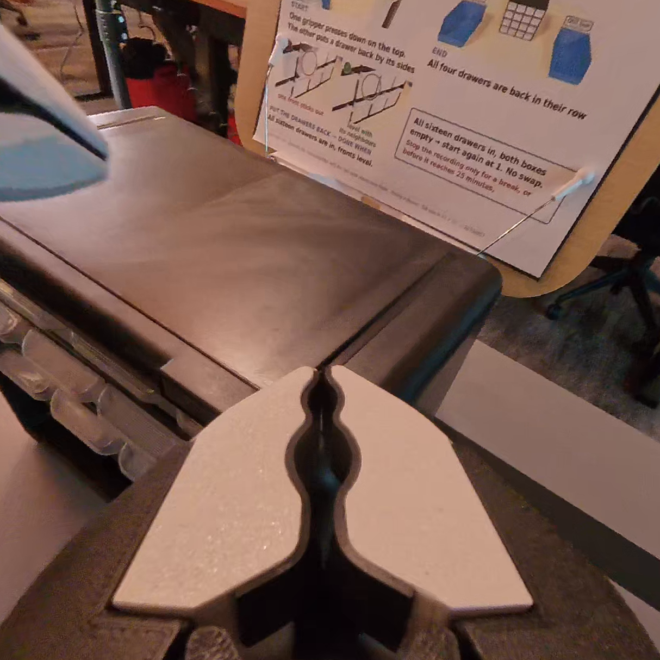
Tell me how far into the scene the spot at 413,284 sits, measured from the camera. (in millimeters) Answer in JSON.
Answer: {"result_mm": 203}
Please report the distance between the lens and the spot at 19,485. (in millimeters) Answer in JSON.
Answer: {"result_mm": 311}
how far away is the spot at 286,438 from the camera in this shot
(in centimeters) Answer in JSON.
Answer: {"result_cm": 9.5}
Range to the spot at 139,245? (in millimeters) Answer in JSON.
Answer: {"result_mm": 189}
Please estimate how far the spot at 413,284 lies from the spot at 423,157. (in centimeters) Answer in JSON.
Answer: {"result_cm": 18.6}
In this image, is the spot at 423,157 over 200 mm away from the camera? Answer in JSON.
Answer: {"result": true}
